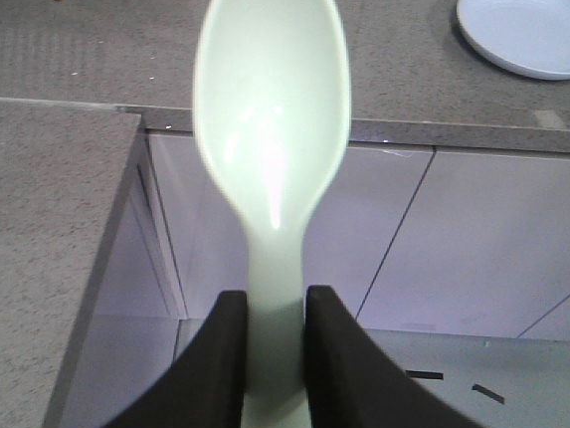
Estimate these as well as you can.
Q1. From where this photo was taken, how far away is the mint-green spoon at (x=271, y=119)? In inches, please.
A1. approximately 5.6 inches

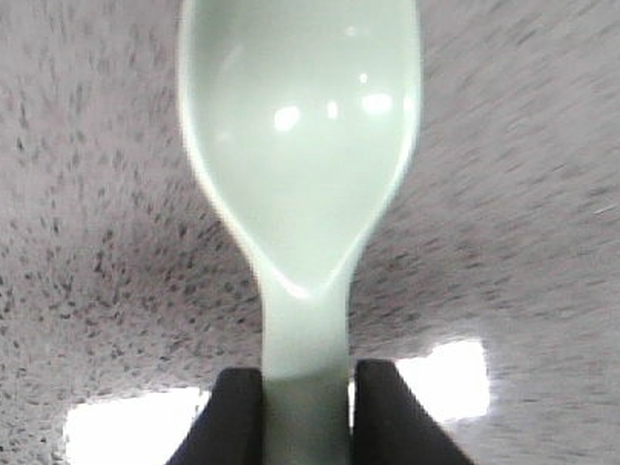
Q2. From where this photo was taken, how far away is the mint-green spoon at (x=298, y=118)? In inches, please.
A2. approximately 5.6 inches

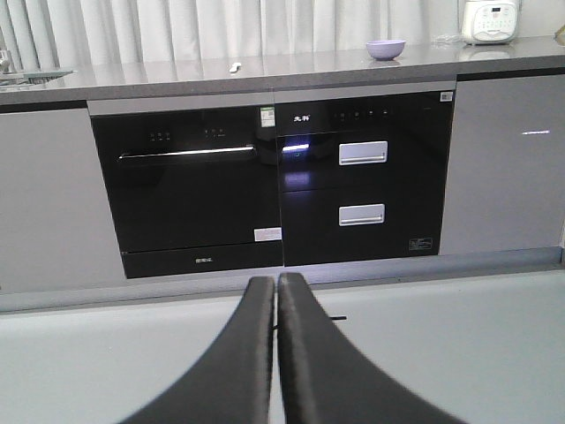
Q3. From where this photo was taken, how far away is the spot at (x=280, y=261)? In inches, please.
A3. approximately 64.5 inches

